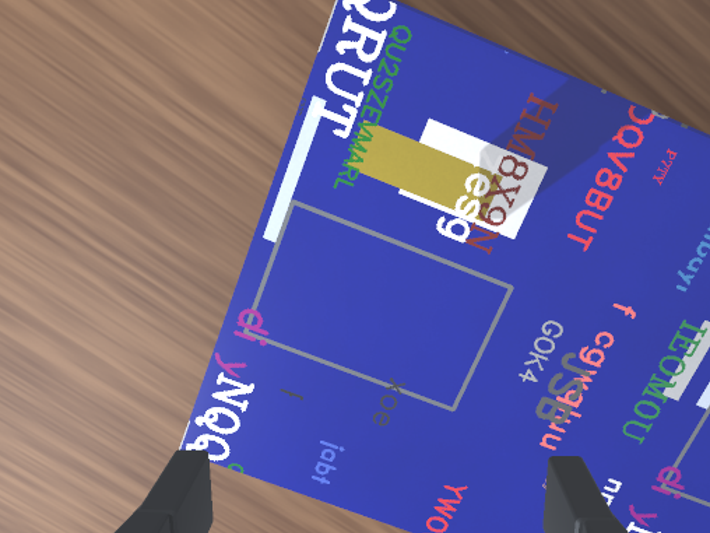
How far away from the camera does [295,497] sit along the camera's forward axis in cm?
23.9

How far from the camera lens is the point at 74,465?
240mm

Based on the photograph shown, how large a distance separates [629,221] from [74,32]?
0.564 feet

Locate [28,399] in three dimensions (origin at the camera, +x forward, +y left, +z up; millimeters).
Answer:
(234, 115, -47)

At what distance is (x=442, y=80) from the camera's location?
0.560 feet

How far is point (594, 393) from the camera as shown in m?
0.192

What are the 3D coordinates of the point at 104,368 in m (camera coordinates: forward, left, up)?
(0.229, 0.087, -0.036)

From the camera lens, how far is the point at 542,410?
7.63 inches

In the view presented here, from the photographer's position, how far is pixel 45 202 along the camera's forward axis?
0.215 metres

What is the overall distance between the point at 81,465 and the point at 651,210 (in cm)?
21.2

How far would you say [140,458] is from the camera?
238 millimetres

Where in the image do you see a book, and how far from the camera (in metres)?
[575,318], 0.186 metres

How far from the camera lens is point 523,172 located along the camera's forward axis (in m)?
0.176
